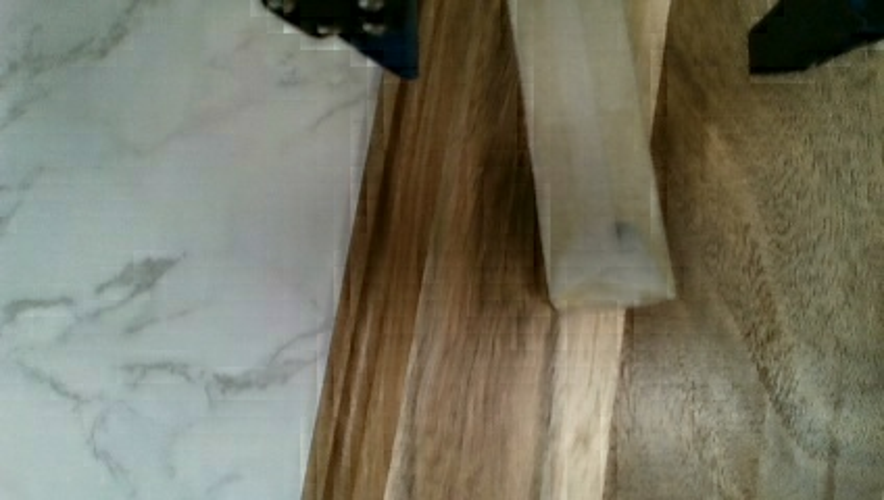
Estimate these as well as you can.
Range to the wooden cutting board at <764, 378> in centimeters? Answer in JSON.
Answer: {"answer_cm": 18.5}
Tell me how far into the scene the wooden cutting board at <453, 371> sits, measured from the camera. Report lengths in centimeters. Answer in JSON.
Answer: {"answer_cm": 20.3}
